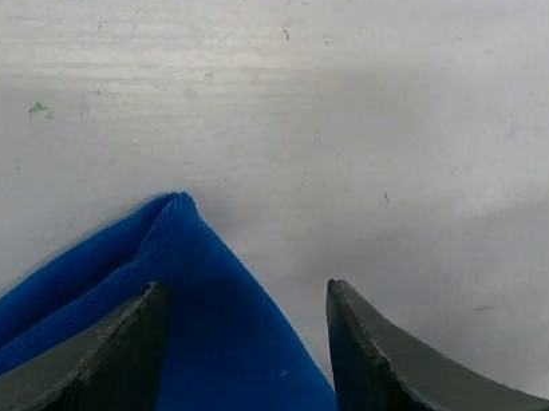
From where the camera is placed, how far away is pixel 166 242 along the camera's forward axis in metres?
0.169

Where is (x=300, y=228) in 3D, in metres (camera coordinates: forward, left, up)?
(0.198, -0.010, -0.009)

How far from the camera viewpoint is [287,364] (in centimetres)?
19.5

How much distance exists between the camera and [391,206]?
0.700 feet

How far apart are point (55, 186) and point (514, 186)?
0.196m

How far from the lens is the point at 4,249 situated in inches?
6.20

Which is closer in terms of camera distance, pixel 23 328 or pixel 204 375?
pixel 23 328

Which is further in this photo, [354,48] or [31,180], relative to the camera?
[354,48]

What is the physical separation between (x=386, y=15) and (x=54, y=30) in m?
0.119

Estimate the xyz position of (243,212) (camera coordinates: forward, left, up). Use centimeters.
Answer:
(18.7, 1.1, -0.2)

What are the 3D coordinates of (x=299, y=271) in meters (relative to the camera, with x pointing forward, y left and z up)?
(0.201, -0.010, -0.025)

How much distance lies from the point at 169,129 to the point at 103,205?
0.107ft

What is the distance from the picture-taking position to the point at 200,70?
0.568 ft

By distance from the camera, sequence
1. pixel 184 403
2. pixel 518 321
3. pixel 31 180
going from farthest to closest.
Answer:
pixel 518 321
pixel 184 403
pixel 31 180

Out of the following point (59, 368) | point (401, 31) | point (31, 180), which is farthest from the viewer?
point (401, 31)

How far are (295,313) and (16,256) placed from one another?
3.96 inches

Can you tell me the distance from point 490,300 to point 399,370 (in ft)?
0.598

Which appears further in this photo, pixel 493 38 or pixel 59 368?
pixel 493 38

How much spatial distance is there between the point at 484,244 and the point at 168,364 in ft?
0.493

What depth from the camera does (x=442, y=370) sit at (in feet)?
0.276

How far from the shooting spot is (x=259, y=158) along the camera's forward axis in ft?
0.613

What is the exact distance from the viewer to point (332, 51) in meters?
0.192

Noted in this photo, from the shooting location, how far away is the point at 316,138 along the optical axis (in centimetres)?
19.5
